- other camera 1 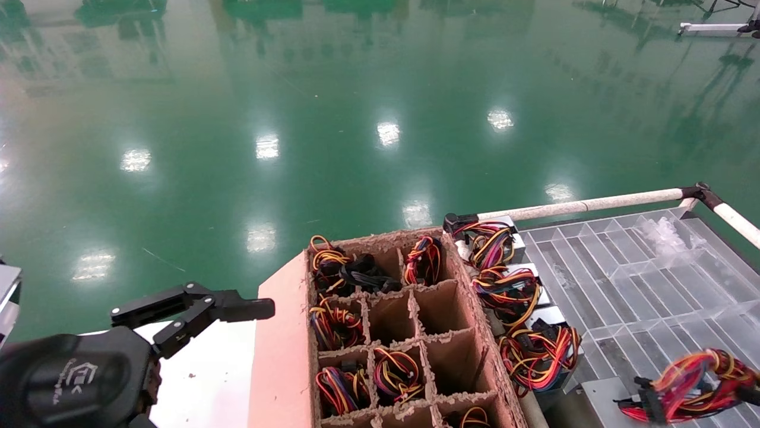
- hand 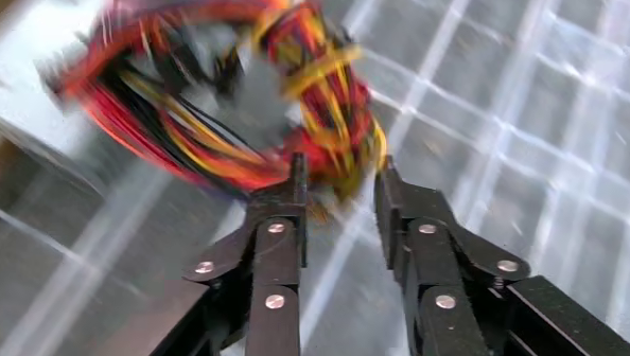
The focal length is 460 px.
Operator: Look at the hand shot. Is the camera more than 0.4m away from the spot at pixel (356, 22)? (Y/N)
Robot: N
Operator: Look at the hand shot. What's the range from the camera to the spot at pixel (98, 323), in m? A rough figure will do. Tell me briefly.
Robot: Depth: 0.23m.
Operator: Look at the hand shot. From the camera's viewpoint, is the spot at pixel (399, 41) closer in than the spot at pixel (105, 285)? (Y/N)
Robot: N
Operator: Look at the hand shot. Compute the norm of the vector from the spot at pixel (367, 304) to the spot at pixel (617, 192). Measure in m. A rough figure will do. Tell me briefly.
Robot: ~0.18m
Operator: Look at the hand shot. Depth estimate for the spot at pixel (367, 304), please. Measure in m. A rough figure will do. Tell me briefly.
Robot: 0.25m, roughly.
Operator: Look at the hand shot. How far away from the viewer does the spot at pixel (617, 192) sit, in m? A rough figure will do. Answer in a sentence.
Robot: The camera is 0.29m from the spot at pixel (617, 192).
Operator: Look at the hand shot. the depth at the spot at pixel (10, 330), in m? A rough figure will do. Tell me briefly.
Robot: Roughly 0.22m from the viewpoint.
